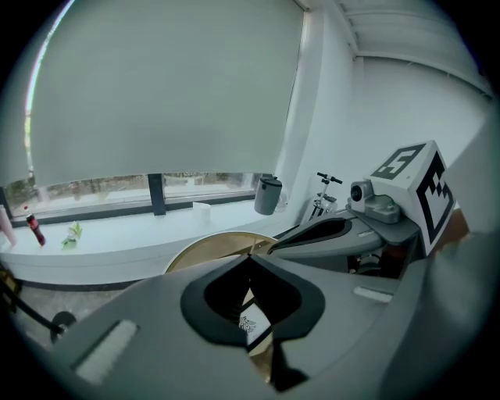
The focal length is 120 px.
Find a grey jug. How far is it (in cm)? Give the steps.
Pixel: (267, 194)
Endpoints: (256, 192), (279, 197)
Apparent size = √((279 - 256)² + (197 - 192)²) = 24 px
True size ≈ 19.5 cm
Depth = focal length · true size / apparent size = 120 · 19.5 / 24 = 97.5 cm
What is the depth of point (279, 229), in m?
1.218
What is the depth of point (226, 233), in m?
0.619
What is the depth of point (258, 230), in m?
0.982
